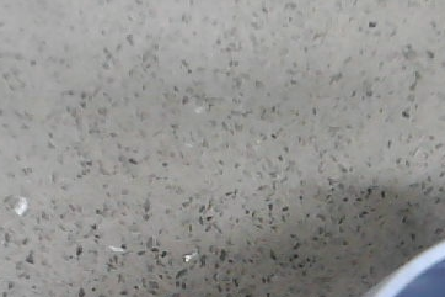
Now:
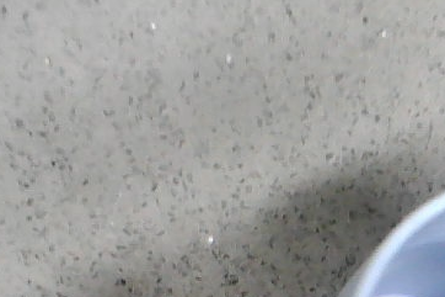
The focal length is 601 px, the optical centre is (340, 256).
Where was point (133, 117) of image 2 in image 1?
out of view
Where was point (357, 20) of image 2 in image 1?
out of view
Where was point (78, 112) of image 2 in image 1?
out of view
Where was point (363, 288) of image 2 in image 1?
moved
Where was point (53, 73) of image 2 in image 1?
out of view
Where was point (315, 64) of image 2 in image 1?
out of view
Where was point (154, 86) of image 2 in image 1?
out of view
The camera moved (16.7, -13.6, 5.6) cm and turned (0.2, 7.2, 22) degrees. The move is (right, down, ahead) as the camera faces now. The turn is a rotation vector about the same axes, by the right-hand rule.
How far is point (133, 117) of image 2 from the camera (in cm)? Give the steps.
Same point in image 1: out of view, so can't triangulate
Depth by eye ~ 21.1 cm
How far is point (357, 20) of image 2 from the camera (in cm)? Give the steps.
Same point in image 1: out of view, so can't triangulate
Depth by eye ~ 23.3 cm
